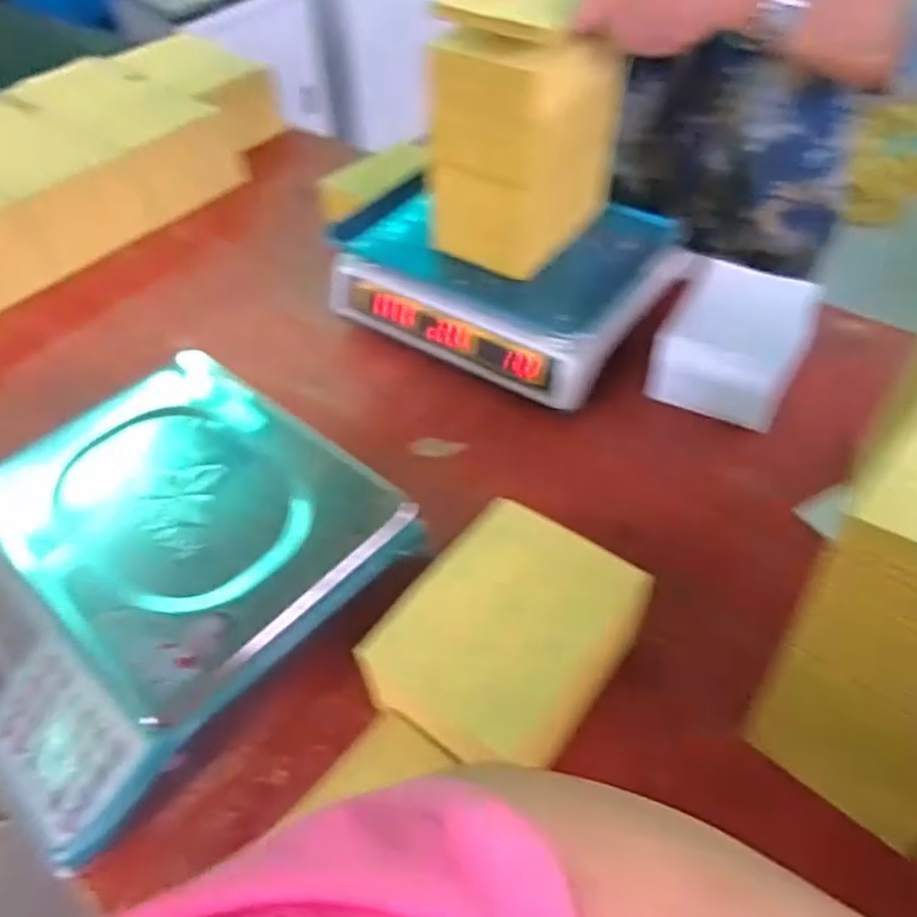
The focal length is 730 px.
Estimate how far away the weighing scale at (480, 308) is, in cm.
85.6
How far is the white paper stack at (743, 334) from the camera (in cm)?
76.9
